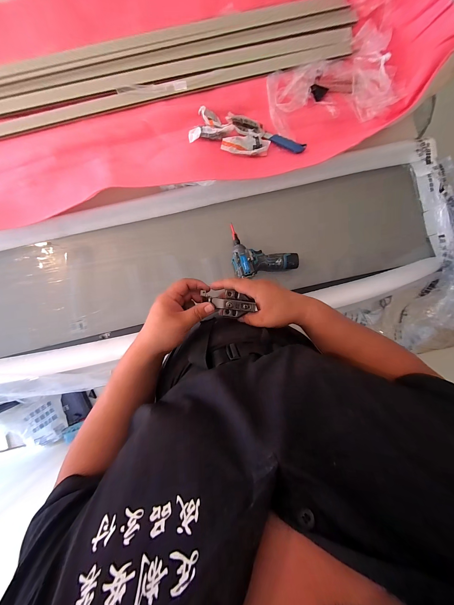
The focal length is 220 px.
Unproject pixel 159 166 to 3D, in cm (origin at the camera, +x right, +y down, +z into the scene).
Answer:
(-22.3, -45.0, 72.9)

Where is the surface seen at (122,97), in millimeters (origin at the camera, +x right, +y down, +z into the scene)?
(-371, -728, 783)

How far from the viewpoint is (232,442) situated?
20.9 centimetres

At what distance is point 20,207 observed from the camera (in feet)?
2.43

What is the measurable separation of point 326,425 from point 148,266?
69.7 cm

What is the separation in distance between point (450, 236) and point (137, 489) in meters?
1.08

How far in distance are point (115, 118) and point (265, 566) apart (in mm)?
1079

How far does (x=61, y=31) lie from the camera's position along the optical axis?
907 mm

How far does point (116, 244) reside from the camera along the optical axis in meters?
0.76

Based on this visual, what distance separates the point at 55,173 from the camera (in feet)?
2.49

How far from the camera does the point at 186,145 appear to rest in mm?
721

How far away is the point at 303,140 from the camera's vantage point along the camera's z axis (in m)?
0.75

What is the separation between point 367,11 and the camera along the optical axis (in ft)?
2.81

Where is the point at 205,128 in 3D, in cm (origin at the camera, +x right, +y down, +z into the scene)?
(-6.7, -54.0, 68.3)

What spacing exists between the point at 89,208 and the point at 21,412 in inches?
62.69

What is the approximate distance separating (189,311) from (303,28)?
47.34 inches

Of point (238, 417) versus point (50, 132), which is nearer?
point (238, 417)

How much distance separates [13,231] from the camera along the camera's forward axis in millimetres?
709

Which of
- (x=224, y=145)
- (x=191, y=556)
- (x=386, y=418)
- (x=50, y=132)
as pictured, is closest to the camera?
(x=191, y=556)

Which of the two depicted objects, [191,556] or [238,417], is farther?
[238,417]

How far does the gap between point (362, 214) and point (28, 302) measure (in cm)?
129.1

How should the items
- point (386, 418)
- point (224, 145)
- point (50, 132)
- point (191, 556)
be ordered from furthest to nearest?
1. point (50, 132)
2. point (224, 145)
3. point (386, 418)
4. point (191, 556)
